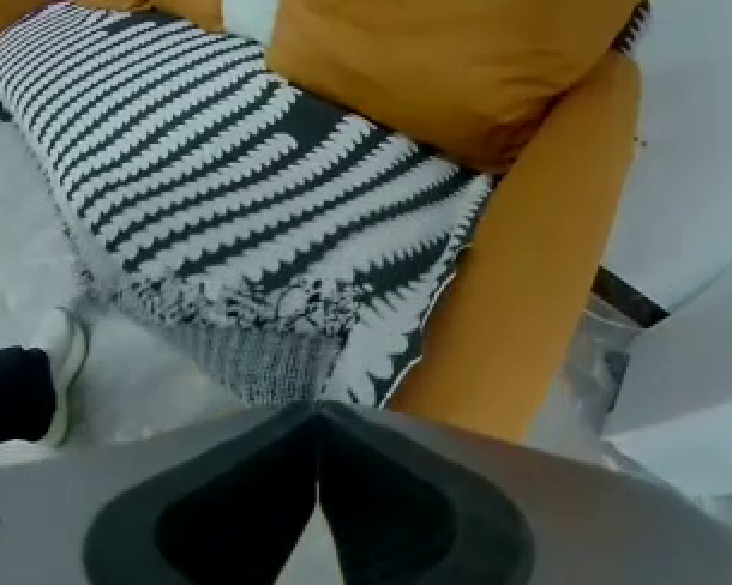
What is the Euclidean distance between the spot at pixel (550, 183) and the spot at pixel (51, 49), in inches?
It comes to 43.0 in.
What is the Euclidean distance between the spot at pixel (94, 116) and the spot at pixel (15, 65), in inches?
It comes to 19.3 in.
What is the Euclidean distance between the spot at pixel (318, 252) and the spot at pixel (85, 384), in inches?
It comes to 24.8 in.
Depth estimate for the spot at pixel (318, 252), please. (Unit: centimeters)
Depth: 39.7 cm.
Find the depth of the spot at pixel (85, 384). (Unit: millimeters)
The spot at pixel (85, 384) sits about 633 mm away.
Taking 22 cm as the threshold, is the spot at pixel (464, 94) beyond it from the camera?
Yes.
